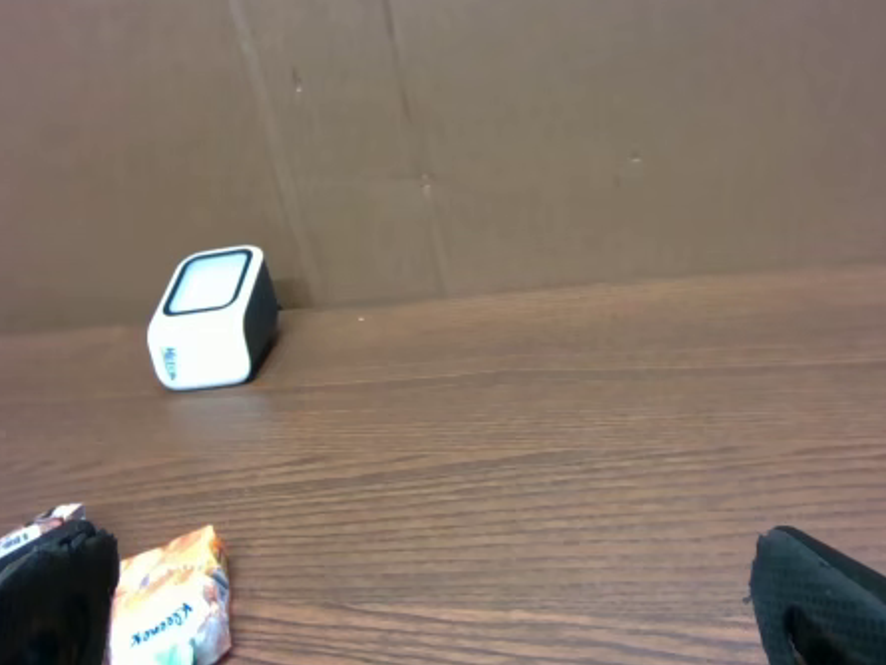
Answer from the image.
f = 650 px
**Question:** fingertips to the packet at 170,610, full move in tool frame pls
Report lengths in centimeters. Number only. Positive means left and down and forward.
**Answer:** 13.0, 17.7, 14.4

